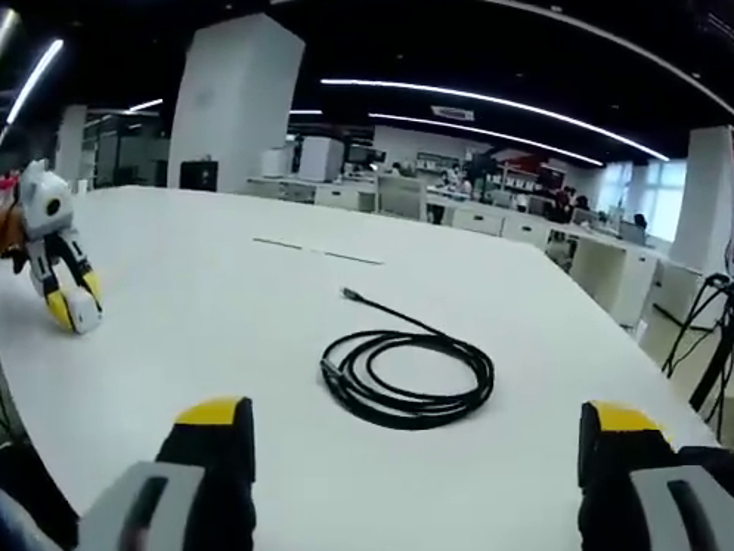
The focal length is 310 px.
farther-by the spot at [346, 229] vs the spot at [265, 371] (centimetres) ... 61
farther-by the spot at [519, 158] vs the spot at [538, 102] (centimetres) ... 107
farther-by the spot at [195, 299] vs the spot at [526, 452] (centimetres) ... 18
